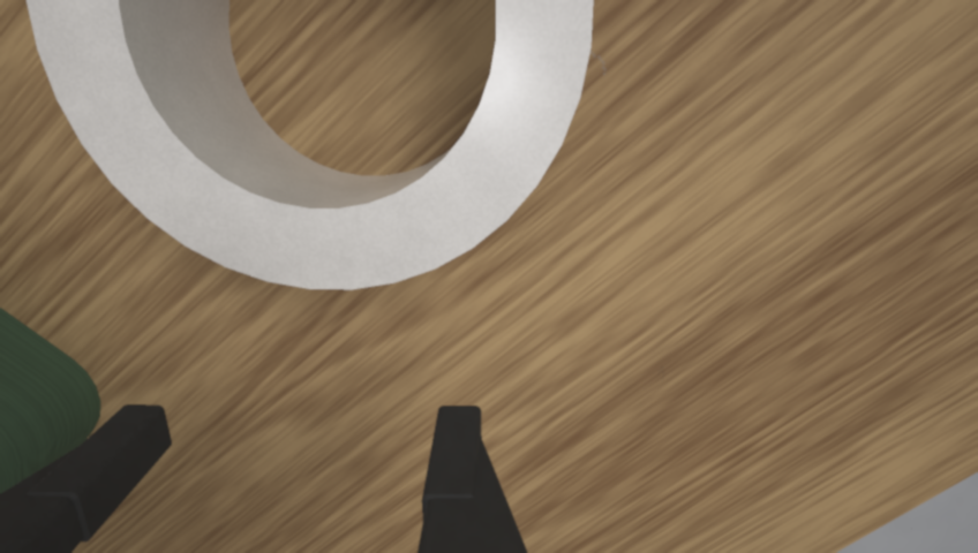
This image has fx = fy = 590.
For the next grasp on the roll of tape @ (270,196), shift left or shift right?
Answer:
left
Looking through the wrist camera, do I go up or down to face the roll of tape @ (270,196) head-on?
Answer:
up
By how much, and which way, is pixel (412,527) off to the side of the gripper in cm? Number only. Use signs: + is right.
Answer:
+1.0
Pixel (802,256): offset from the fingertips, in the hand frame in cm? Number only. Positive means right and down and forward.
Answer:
(+13.2, -1.7, +6.6)
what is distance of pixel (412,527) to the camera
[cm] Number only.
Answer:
21.5
